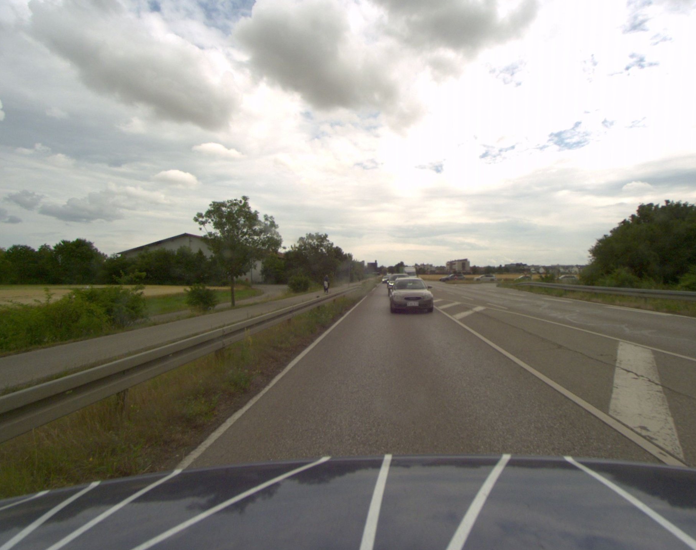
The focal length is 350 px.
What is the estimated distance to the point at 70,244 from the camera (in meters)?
61.7

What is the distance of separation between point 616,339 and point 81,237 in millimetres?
74715

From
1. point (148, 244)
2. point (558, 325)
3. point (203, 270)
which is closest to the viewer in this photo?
point (558, 325)

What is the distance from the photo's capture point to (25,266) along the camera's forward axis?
214 ft

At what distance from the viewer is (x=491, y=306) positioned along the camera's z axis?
16.2m

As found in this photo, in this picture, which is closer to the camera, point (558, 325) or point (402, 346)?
point (402, 346)

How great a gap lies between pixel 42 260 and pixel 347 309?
7042 centimetres

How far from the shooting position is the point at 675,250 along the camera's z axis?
23733 mm

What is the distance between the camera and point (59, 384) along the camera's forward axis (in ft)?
21.4

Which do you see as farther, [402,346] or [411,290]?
[411,290]

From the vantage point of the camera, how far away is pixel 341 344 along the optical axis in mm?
8604

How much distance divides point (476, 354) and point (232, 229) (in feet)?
55.0

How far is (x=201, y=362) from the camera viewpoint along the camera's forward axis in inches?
200

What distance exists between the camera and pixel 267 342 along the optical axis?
8061 mm

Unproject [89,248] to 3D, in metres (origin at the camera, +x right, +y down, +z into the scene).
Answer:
(-41.60, -4.32, 62.98)

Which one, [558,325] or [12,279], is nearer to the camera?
[558,325]

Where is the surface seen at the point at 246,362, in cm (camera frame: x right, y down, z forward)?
(-160, 143, 595)

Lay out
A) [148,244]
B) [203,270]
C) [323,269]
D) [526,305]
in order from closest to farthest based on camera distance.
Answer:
[526,305] → [323,269] → [203,270] → [148,244]

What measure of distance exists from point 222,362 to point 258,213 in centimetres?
1895

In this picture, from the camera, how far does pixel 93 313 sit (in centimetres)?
1157

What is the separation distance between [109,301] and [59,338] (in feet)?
8.12

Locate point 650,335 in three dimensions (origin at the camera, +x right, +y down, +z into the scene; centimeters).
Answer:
(747, 149, 776)

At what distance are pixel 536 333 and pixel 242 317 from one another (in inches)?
480
